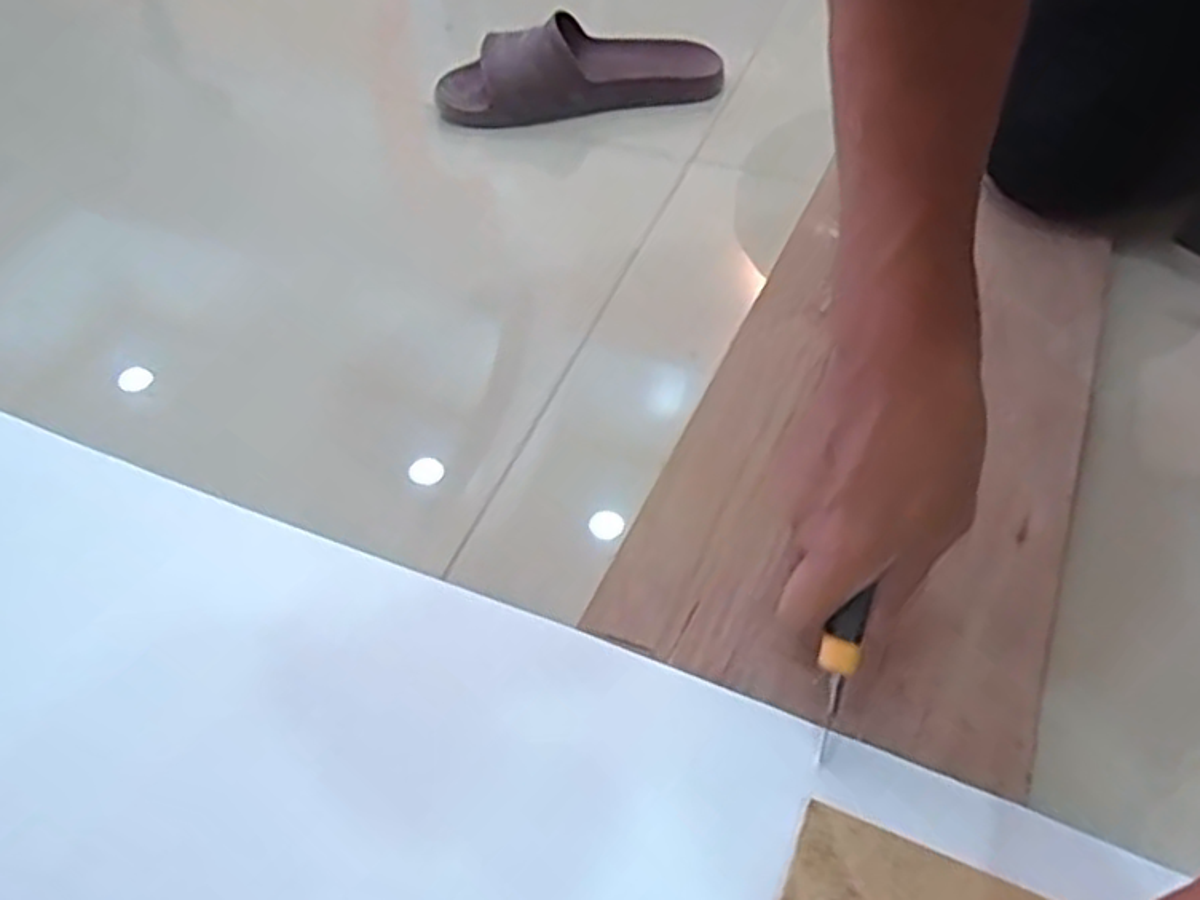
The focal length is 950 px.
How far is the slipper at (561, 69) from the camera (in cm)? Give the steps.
Edges: (434, 94), (719, 54)
Actual size parallel to the image plane ≈ 24.1 cm
Apparent size = √((719 - 434)² + (94 - 54)²) = 288 px
Distance from the camera = focal length · actual size / apparent size = 950 · 24.1 / 288 = 79.5 cm
